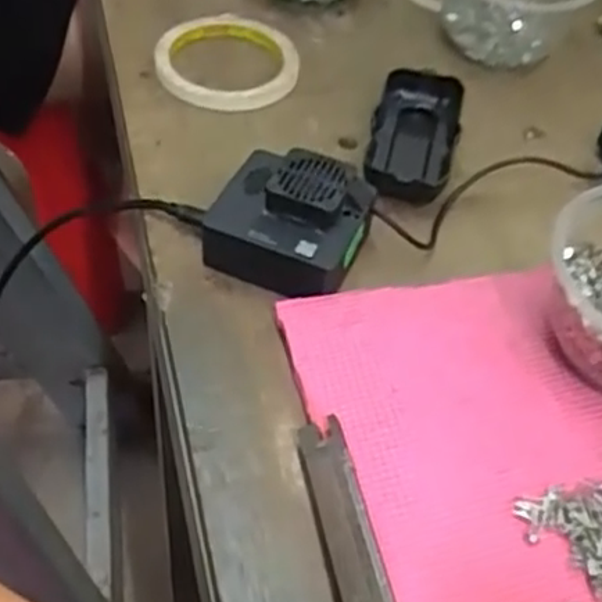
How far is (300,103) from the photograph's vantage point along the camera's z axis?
571 mm

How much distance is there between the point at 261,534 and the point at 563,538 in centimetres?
13.2

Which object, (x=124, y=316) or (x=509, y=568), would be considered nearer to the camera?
(x=509, y=568)

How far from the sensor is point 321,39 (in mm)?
619

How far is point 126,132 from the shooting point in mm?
539

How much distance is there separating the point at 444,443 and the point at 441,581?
0.227 ft

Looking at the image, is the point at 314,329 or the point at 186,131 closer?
the point at 314,329

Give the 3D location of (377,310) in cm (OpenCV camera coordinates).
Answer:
(4.1, 0.5, 45.3)

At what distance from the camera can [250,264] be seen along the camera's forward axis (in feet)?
1.493

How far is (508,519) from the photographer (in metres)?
0.379

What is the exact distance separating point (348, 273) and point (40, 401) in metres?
0.819

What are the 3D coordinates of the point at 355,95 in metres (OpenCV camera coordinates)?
(0.035, -0.133, 0.557)

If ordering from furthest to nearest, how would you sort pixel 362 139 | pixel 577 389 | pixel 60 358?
pixel 60 358 > pixel 362 139 > pixel 577 389

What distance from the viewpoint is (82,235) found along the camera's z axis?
118.9cm

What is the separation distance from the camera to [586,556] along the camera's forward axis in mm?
365

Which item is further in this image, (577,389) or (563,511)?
(577,389)

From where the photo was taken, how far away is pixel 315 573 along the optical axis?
0.367m

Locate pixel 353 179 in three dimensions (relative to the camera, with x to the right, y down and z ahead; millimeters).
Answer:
(28, -65, 465)

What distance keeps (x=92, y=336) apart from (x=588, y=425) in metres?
0.723

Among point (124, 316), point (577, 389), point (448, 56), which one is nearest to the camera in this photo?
point (577, 389)

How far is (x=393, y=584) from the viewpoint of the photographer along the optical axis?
0.357 meters

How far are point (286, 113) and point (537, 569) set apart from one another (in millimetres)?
331

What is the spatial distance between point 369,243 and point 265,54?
0.191m
